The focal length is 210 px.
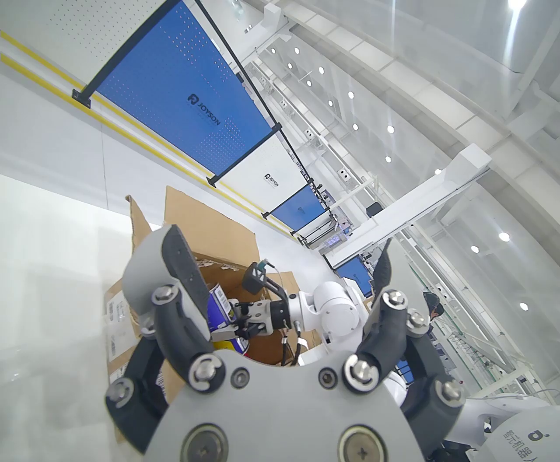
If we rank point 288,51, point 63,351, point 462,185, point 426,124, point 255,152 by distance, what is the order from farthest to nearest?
point 288,51
point 426,124
point 462,185
point 255,152
point 63,351

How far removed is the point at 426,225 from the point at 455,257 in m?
1.44

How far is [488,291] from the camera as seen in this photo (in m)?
6.43

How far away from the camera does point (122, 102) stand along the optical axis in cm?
166.7

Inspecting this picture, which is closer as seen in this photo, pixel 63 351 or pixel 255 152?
pixel 63 351

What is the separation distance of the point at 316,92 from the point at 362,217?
5.12 metres

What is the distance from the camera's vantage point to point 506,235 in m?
5.74

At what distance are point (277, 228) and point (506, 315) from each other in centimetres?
792.8

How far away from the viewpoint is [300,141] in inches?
285.89

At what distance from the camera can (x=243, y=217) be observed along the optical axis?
3.12 metres

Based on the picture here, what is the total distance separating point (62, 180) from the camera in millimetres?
1047

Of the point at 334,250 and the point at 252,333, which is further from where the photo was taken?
the point at 334,250

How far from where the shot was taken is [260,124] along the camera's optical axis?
2.38m

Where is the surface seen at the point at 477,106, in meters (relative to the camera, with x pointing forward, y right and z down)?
(5.299, 5.301, -3.455)

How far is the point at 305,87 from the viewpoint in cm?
796.9

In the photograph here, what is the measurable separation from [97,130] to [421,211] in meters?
7.13

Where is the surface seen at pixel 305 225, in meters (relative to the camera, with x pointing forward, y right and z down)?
(5.019, 0.510, -0.146)
